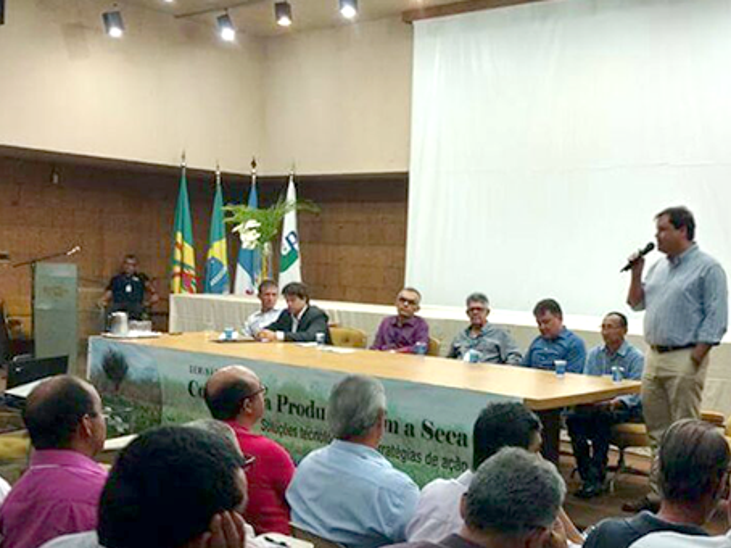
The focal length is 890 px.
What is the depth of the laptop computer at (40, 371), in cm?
480.5
